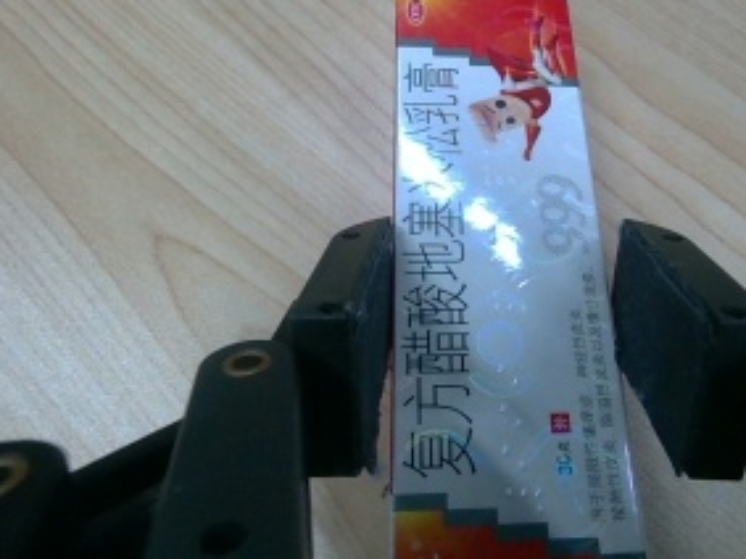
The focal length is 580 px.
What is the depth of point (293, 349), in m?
0.070
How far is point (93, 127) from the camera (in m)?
0.140
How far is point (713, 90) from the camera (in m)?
0.155
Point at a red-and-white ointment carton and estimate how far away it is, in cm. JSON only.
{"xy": [512, 454], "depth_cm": 7.8}
